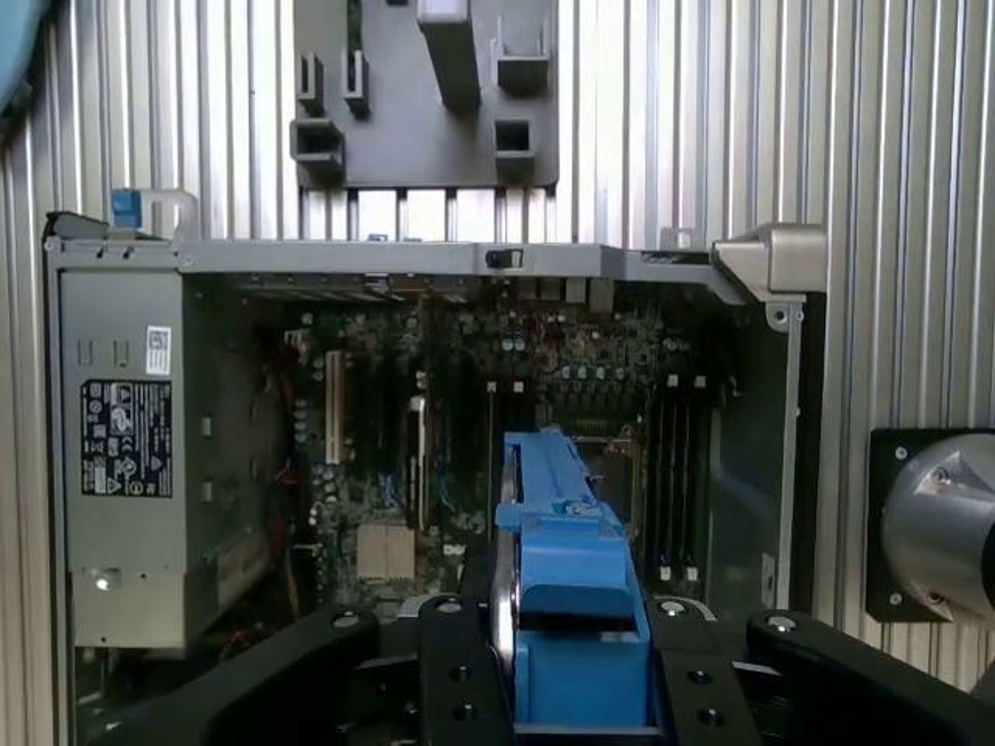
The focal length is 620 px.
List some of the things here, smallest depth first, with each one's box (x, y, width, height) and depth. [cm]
1. light blue object: [496, 431, 159, 296]; 10.5 cm
2. gray metal corner clamp: [712, 224, 117, 79]; 32.1 cm
3. light blue object: [112, 190, 29, 40]; 32.7 cm
4. silver metal cylinder: [882, 434, 113, 192]; 45.1 cm
5. black square mounting plate: [864, 429, 131, 194]; 49.2 cm

